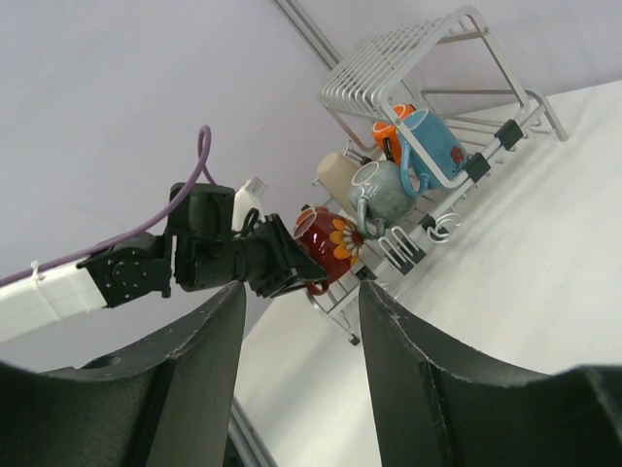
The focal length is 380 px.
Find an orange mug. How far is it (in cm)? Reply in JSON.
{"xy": [385, 133], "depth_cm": 65.5}
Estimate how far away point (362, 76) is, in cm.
55.3
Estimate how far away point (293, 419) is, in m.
0.547
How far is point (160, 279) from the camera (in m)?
0.398
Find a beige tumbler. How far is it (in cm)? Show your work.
Pixel: (335, 170)
Endpoints: (331, 196), (359, 167)
Size in pixels = √((359 − 331)² + (196 − 167)²) = 40 px
True size ≈ 7.1 cm
Depth = focal length × true size ÷ size in pixels = 380 × 7.1 ÷ 40 = 67.5 cm
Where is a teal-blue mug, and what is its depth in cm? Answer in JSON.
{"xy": [424, 124], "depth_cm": 53.8}
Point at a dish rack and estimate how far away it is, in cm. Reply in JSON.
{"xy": [360, 89], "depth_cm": 51.9}
